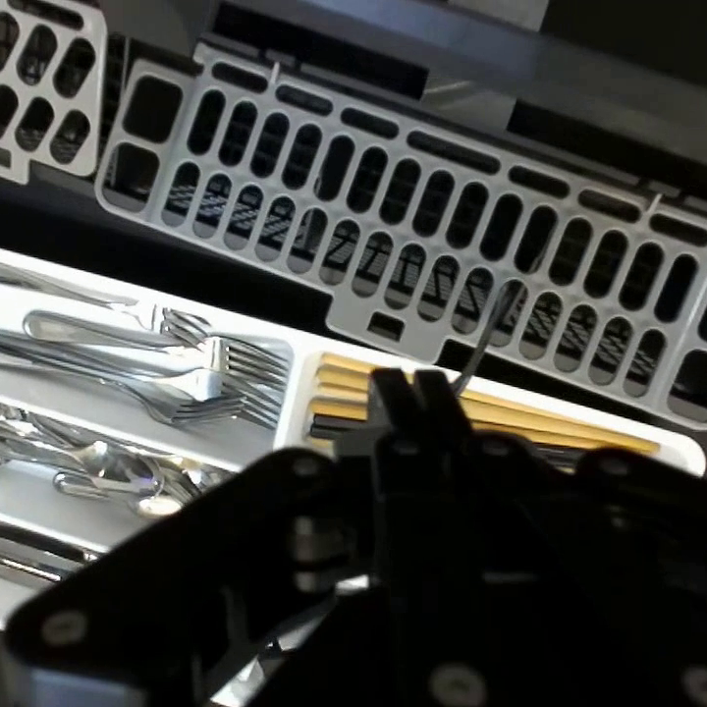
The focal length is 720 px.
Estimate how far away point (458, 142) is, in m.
0.270
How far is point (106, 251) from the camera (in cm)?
46.1
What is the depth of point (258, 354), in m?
0.448
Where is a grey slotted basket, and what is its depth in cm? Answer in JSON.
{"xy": [370, 202], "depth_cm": 27.5}
